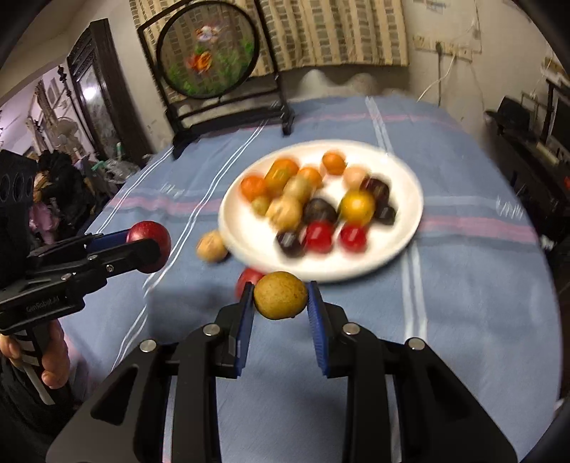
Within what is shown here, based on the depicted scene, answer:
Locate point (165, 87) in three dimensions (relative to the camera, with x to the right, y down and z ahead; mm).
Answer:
(-343, -427, 467)

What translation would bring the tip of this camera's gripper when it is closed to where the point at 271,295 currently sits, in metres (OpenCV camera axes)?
(-0.006, -0.006, -0.024)

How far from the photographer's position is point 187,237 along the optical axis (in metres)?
0.307

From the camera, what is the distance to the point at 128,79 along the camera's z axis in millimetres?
1012

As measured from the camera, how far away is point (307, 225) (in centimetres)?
24.4

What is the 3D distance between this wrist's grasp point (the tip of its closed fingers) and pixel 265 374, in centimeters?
9.2

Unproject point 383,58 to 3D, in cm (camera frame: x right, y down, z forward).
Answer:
(43.8, -76.0, 65.0)

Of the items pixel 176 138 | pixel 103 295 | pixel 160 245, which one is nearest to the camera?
pixel 160 245

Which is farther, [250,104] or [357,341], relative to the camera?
[250,104]

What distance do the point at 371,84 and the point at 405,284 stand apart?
1077 mm

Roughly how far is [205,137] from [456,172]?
643 mm

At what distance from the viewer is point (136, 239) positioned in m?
0.134

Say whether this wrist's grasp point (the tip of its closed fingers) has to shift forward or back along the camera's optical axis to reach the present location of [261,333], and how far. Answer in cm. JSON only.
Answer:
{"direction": "forward", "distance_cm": 5.8}

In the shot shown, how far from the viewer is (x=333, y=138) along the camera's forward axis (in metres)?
0.400

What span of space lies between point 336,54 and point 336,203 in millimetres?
897

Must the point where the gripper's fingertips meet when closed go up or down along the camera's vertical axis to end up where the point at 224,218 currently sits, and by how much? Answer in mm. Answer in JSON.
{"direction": "up", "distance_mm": 54}

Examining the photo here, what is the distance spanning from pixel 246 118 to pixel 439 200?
49.3 centimetres

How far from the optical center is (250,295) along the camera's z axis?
106 mm

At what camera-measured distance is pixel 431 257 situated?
0.625ft

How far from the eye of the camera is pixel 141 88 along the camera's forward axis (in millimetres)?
1072

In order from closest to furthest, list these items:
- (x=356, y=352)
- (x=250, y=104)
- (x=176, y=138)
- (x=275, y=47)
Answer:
(x=356, y=352)
(x=176, y=138)
(x=275, y=47)
(x=250, y=104)

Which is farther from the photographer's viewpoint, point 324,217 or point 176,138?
point 176,138

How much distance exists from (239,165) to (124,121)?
147.6 cm

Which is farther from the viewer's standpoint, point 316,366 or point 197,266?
point 197,266

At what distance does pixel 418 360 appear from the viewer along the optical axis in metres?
0.054

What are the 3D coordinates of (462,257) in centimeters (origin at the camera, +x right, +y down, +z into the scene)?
(19.3, 2.6, 17.5)

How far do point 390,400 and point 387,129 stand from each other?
17.55 inches
